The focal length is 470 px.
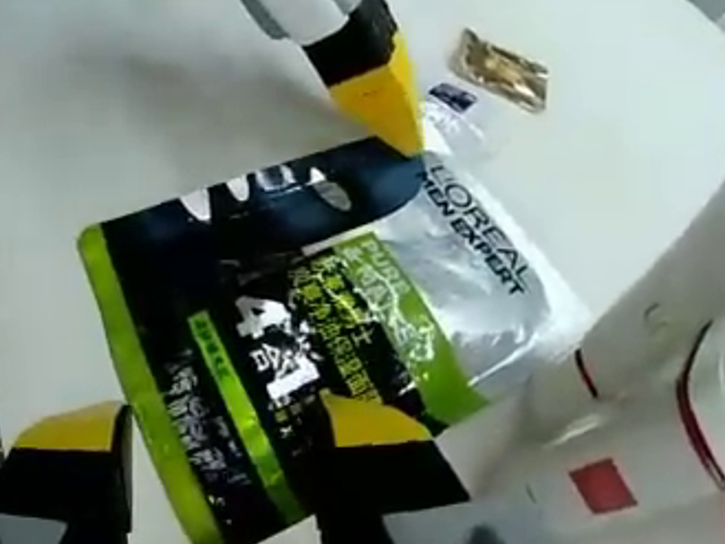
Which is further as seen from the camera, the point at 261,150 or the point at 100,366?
the point at 261,150

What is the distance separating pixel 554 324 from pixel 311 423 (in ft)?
0.321

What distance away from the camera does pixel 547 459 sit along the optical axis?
0.342 feet

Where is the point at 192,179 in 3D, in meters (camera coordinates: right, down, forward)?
(-0.064, -0.035, 0.165)

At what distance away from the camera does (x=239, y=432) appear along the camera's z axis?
0.404 feet

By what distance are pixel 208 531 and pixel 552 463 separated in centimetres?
8.9

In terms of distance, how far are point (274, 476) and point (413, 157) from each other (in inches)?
5.41

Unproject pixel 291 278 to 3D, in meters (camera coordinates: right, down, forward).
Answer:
(-0.023, 0.002, 0.151)

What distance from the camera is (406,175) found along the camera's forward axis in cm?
18.9

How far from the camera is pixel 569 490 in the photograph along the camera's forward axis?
0.097 metres

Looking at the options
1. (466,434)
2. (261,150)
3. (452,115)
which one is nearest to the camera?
(466,434)

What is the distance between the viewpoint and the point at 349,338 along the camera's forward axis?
0.145m

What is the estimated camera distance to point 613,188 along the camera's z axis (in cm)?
22.8

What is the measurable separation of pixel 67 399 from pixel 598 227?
0.228 metres

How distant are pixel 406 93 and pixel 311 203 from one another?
0.053 m

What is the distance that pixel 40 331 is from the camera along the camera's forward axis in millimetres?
120

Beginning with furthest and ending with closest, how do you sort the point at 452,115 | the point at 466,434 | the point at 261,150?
the point at 452,115 → the point at 261,150 → the point at 466,434

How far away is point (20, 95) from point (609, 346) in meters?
0.257

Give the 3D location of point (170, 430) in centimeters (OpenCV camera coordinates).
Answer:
(-5.1, 4.6, 11.8)

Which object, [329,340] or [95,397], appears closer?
[95,397]

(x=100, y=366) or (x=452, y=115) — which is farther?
(x=452, y=115)

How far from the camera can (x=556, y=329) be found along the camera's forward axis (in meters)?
0.167

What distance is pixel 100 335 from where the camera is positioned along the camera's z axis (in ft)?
0.413
